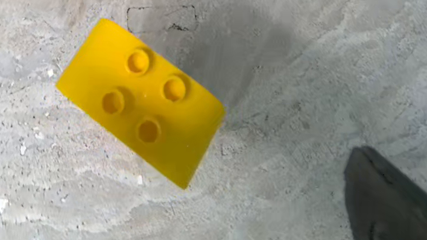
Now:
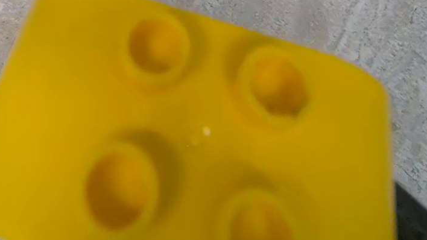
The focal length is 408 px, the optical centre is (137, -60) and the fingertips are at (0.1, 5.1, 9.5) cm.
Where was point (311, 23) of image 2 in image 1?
[279, 41]
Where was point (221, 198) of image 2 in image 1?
[142, 116]
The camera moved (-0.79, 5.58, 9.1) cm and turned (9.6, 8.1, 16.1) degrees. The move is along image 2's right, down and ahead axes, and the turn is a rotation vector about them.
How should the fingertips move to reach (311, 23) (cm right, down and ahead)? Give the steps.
Match in image 1: (279, 41)
Lens distortion: small
Without the rotation = (279, 41) rotated by (-9.6, -8.1, -16.1) degrees = (254, 74)
Parallax in x = 254 - 311 = -57 px
Pixels from centre = 254 - 137 = 117 px
Depth = (focal length · move right - pixels from centre · move ahead) / parallax = (408 · (-0.79) - 117 · 9.1) / (-57) = (-322.32 - 1064.7) / (-57) = -1387.02 / (-57) = 24.3 cm
Right of the camera ≈ 10.3 cm
Down from the camera ≈ 4.6 cm
Offset = (right, down, depth) - fingertips = (10.3, 4.6, 24.3) - (0.1, 5.1, 9.5) = (10.2, -0.5, 14.8) cm
Between the fingers? no
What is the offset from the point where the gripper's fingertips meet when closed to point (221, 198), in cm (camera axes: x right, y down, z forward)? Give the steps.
Match in image 1: (142, 116)
Lens distortion: small, but non-square pixels can throw off triangulation
Depth ≈ 4.9 cm
Right of the camera ≈ 1.0 cm
Down from the camera ≈ 2.9 cm
Offset = (right, down, depth) - fingertips = (1.0, 2.9, 4.9) - (0.1, 5.1, 9.5) = (0.9, -2.2, -4.6) cm
Between the fingers? no
